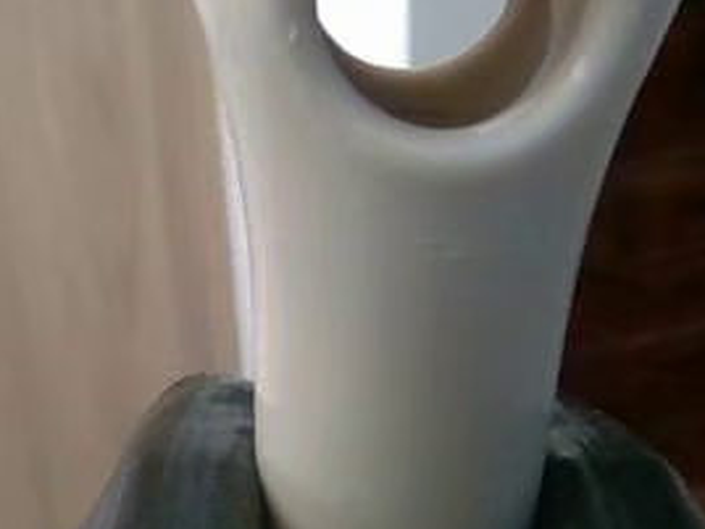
<question>Any idea how far the point at (51,235) is from the point at (145,446)?
[A] 64.8 in
[B] 43.8 in
[C] 29.6 in</question>
<answer>B</answer>
<question>Calculate the distance from the point at (322,525) to the point at (219,443).</question>
<answer>0.4 in</answer>
<question>Say which is more distant from the camera: the point at (219,443) or the point at (32,230).
[A] the point at (32,230)
[B] the point at (219,443)</question>
<answer>A</answer>
<question>Distance, the point at (380,525) to the point at (72,1)?
[A] 15.7 in
[B] 22.1 in
[C] 31.1 in
[D] 43.6 in</question>
<answer>D</answer>
<question>Is the point at (380,525) in excess of 4.6 in from the lens?
[A] No
[B] Yes</question>
<answer>A</answer>
